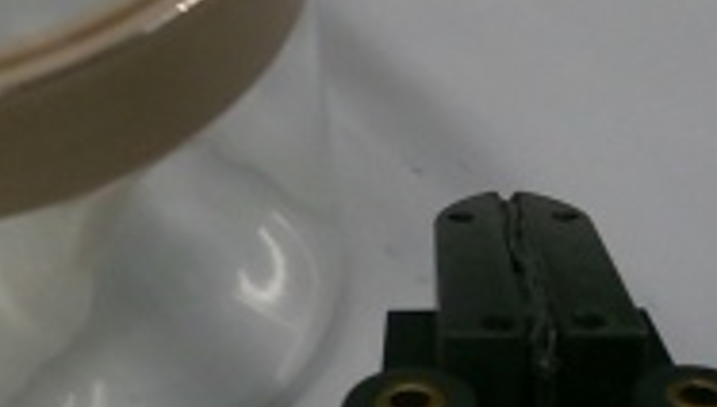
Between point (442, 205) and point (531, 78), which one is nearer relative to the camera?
point (442, 205)

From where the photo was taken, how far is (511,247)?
0.307ft

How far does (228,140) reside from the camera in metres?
0.20

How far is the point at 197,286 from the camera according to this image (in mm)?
177

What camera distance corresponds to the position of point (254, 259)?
0.591 feet

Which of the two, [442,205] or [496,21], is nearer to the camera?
[442,205]

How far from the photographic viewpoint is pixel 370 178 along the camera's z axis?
0.19 meters

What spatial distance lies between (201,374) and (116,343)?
0.062ft

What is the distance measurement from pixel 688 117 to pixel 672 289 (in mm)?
50

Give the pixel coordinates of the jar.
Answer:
[9,128]

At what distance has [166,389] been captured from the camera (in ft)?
0.54

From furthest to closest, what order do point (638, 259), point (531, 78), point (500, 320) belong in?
1. point (531, 78)
2. point (638, 259)
3. point (500, 320)

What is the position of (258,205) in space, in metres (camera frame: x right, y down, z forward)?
(-0.022, 0.000, 0.189)

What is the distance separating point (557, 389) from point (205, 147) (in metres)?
0.14

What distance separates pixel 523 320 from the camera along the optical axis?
0.255ft

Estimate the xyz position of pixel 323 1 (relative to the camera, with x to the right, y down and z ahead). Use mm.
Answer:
(-9, -55, 229)

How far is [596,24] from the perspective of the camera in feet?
0.71

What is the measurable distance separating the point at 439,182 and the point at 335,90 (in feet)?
0.13
